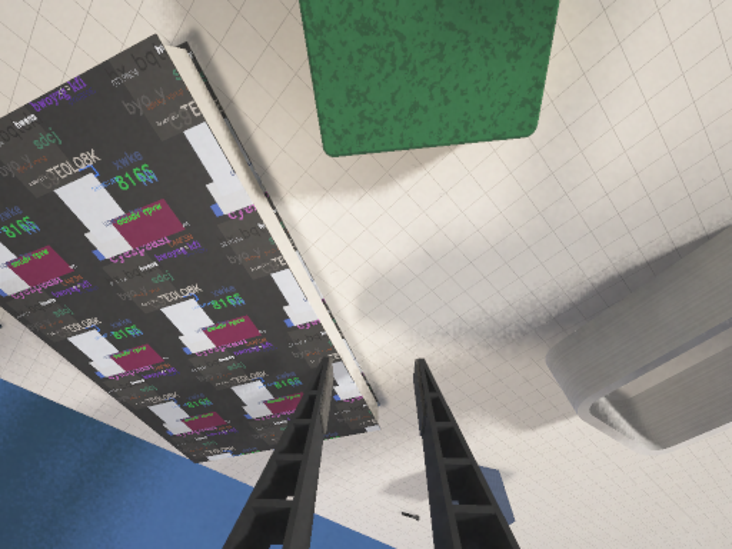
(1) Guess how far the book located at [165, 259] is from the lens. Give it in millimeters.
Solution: about 139 mm
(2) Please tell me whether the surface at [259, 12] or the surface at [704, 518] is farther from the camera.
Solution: the surface at [704, 518]
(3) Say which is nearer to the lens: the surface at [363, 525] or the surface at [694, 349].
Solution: the surface at [694, 349]
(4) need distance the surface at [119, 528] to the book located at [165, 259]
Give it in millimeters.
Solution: about 576 mm
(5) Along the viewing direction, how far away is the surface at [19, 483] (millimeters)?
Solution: about 412 mm
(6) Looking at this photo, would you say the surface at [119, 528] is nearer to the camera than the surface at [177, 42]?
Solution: no
